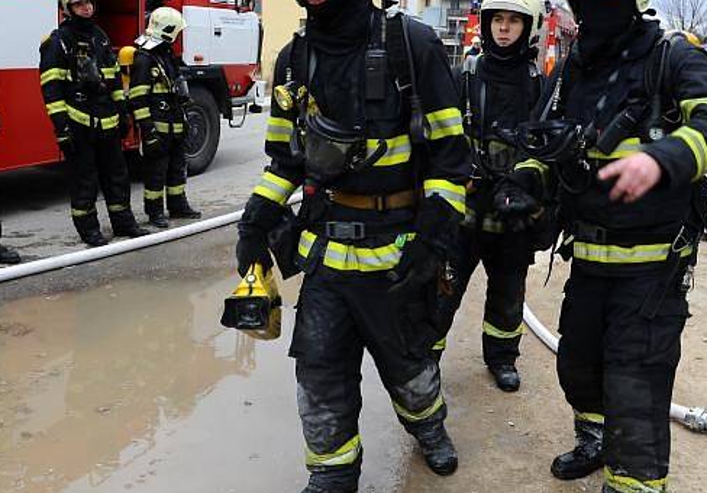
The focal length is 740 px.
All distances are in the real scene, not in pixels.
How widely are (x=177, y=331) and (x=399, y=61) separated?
2.48m

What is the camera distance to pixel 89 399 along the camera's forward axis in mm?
3419

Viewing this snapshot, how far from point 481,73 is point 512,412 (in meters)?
1.66

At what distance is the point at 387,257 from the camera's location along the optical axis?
254 centimetres

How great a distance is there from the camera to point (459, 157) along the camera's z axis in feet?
8.19

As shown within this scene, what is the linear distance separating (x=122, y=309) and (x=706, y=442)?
3.29 meters

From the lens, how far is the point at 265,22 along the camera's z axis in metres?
36.0

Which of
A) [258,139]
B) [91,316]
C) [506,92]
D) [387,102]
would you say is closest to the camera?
[387,102]

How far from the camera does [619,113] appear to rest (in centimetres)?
240

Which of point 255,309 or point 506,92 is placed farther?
point 506,92

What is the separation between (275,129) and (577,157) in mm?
1057

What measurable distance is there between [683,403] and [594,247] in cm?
152

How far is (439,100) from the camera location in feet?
8.07

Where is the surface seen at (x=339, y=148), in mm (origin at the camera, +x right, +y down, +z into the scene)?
(-46, -322, 2428)

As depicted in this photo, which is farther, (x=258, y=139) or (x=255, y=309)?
(x=258, y=139)

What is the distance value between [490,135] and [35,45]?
15.1ft

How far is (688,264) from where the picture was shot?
2429 millimetres

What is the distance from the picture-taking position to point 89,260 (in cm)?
517

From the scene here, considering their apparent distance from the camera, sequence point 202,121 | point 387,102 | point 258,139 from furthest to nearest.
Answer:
point 258,139
point 202,121
point 387,102

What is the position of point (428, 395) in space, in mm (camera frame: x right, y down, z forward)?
(281, 562, 2822)

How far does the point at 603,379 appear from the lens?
2592 mm

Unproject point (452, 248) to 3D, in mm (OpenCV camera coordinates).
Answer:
(333, 7, 2504)

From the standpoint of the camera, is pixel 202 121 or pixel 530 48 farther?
pixel 202 121
